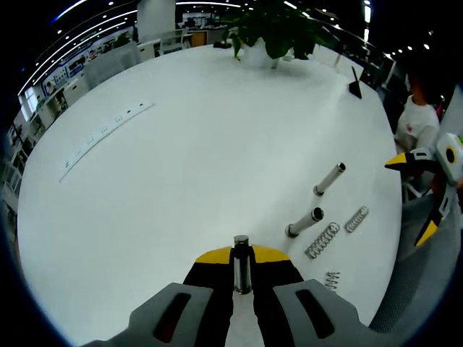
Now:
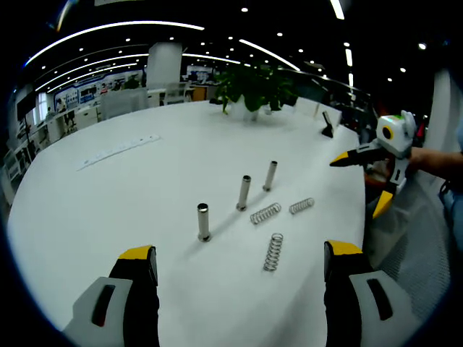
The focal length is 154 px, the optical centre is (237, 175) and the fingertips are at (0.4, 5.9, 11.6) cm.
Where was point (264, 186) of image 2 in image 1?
[316, 189]
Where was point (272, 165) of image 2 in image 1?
[336, 170]
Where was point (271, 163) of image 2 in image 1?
[336, 167]
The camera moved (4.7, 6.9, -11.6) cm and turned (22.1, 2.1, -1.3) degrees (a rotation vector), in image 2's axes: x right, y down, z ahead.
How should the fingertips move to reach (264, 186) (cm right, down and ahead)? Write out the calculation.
Match in image 1: (316, 189)
Lens distortion: small
Corrected for the turn = (316, 189) rotated by (-22.1, -2.1, 1.3) degrees = (317, 256)
Parallax in y = 256 − 186 = 70 px
Pixels from centre = 256 − 175 = 81 px
Depth = (focal length × move down − pixels from centre × move ahead) ÷ parallax = (154 × 6.9 − 81 × (-11.6)) ÷ 70 = (1062.6 − (-939.6)) ÷ 70 = 2002.2 ÷ 70 = 28.6 cm
Right of the camera = (x − centre x) × depth ÷ focal length = (264 − 237) × 28.6 ÷ 154 = 5.0 cm
Down from the camera = (y − centre y) × depth ÷ focal length = (186 − 175) × 28.6 ÷ 154 = 2.0 cm
Offset = (right, down, depth) − fingertips = (5.0, 2.0, 28.6) − (0.4, 5.9, 11.6) = (4.6, -3.9, 17.0) cm
Would closing now pinch that exact spot? no
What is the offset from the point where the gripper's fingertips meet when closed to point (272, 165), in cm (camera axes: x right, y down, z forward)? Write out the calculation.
Match in image 1: (336, 170)
Lens distortion: noticeable, but triangulation still works here
Corrected for the turn = (336, 170) rotated by (-22.1, -2.1, 1.3) degrees = (334, 234)
Parallax in y = 234 − 165 = 69 px
Pixels from centre = 234 − 175 = 59 px
Depth = (focal length × move down − pixels from centre × move ahead) ÷ parallax = (154 × 6.9 − 59 × (-11.6)) ÷ 69 = (1062.6 − (-684.4)) ÷ 69 = 1747 ÷ 69 = 25.3 cm
Right of the camera = (x − centre x) × depth ÷ focal length = (272 − 237) × 25.3 ÷ 154 = 5.8 cm
Down from the camera = (y − centre y) × depth ÷ focal length = (165 − 175) × 25.3 ÷ 154 = -1.6 cm
Offset = (right, down, depth) − fingertips = (5.8, -1.6, 25.3) − (0.4, 5.9, 11.6) = (5.4, -7.5, 13.7) cm
Would closing now pinch that exact spot? no
